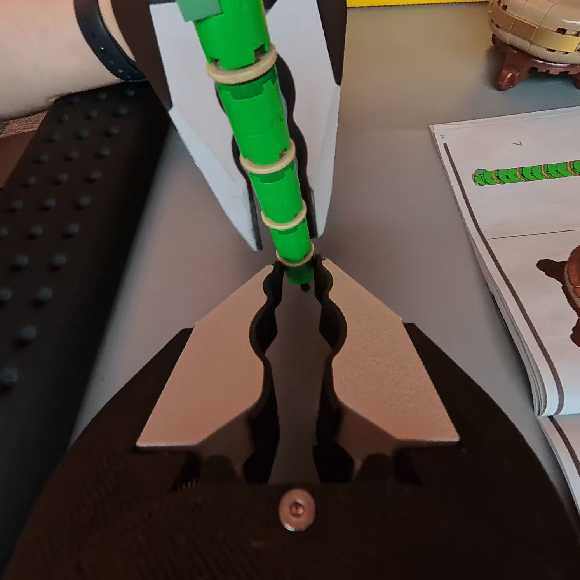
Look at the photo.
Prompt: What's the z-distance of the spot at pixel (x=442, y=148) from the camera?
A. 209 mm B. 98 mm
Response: A

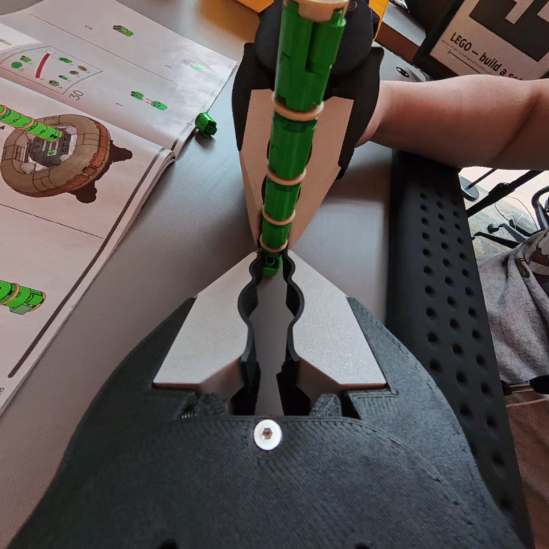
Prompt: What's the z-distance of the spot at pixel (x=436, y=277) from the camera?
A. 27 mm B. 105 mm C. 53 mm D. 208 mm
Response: D

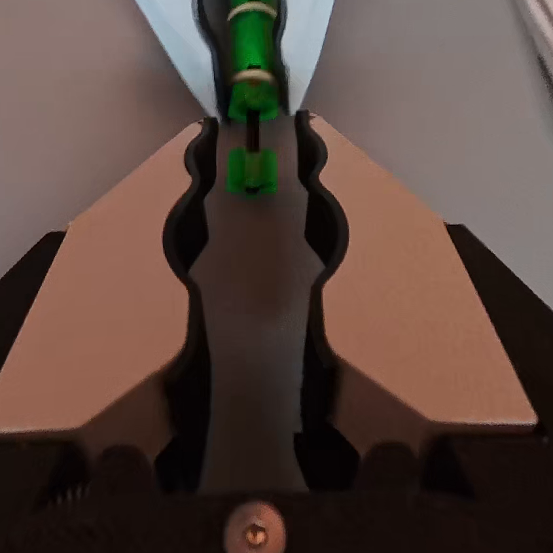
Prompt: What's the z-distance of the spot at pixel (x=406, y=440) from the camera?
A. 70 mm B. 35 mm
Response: A

